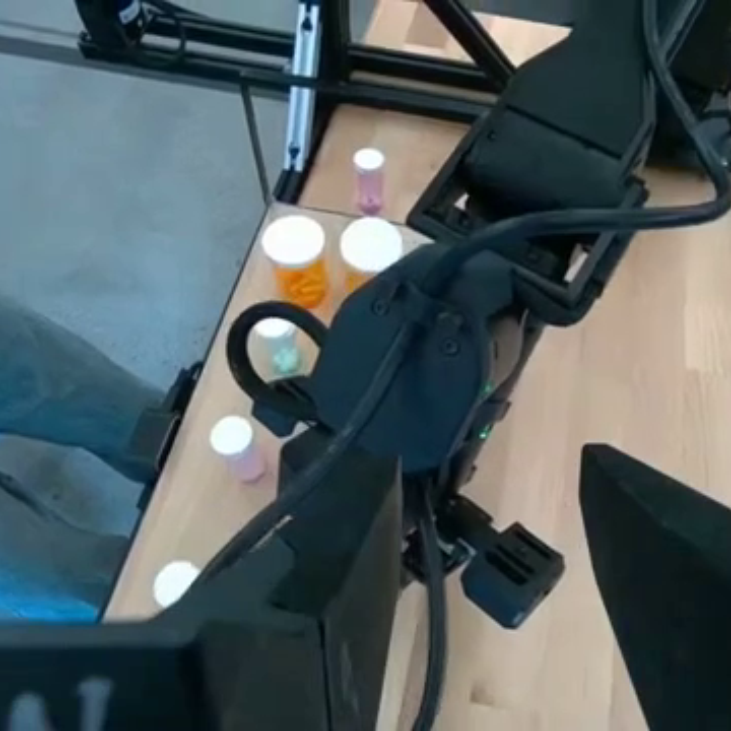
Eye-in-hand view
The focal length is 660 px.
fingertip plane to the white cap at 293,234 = 39.4 centimetres
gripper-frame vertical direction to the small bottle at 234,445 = down
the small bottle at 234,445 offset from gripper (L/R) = 13.9 centimetres to the left
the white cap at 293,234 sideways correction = 11.8 centimetres to the left
